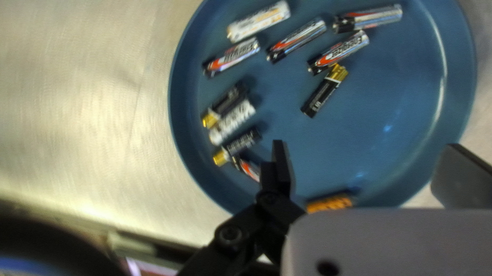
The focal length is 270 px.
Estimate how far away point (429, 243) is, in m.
0.07
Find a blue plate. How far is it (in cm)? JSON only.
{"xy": [371, 141], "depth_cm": 25.9}
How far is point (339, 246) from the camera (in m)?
0.07
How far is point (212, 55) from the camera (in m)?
0.23
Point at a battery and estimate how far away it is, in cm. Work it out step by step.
Position in the image: (346, 47)
Opposite edges: (308, 70), (366, 35)
Size in the image = √((366 - 308)² + (70 - 35)²) = 68 px
Physical size ≈ 5.2 cm
Depth = focal length × physical size / size in the image = 270 × 5.2 / 68 = 20.6 cm
